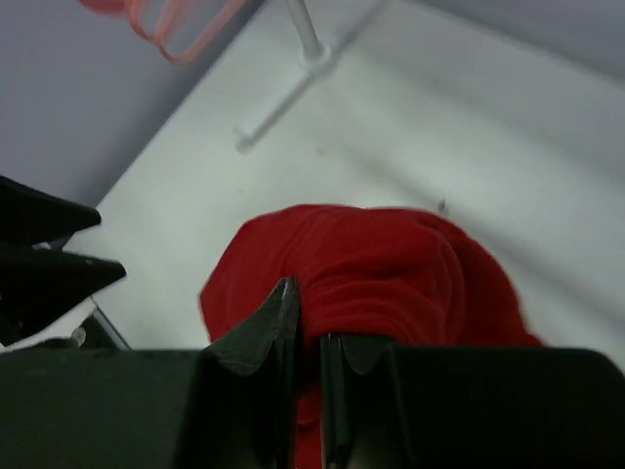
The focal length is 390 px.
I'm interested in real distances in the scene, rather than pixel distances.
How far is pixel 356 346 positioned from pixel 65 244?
0.749 metres

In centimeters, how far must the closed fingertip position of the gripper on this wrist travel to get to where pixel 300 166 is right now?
45.1

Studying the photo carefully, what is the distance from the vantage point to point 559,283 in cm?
44.0

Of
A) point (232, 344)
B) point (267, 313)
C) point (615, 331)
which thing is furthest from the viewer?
point (615, 331)

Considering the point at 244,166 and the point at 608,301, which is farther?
the point at 244,166

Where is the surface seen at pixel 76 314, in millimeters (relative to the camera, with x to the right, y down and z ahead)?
(-374, 131, 614)

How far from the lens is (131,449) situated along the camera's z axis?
0.028 m

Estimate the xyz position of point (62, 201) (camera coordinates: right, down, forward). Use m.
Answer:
(-0.209, -0.026, 0.322)

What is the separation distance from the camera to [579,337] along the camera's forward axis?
419 mm

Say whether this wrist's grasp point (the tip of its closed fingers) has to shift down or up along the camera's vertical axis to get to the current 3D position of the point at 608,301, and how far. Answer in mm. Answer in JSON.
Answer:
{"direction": "down", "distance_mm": 55}

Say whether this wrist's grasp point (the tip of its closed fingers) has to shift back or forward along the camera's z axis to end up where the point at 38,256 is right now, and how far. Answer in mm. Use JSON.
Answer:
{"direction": "forward", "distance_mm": 98}

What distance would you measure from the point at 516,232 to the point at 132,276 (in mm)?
564

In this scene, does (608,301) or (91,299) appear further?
(91,299)

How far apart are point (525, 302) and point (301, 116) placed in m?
0.408

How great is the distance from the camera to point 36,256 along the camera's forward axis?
24.6 cm

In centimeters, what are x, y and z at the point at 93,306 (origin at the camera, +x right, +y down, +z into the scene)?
(-35.0, 11.9, 61.8)

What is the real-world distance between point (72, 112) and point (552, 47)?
0.709 meters

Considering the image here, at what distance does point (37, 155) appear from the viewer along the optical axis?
59.1cm

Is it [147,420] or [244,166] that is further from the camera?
[244,166]

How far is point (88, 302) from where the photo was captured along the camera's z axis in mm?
621

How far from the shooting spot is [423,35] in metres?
0.584

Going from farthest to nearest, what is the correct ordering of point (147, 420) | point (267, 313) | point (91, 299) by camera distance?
point (91, 299) > point (267, 313) > point (147, 420)

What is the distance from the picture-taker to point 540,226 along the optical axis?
0.462 meters

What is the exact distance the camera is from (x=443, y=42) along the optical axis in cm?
57.1

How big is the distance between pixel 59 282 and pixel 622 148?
602 millimetres

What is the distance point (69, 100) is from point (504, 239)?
65.0 centimetres

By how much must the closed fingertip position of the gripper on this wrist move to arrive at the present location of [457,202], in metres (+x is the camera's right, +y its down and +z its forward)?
(0.193, -0.060, 0.351)
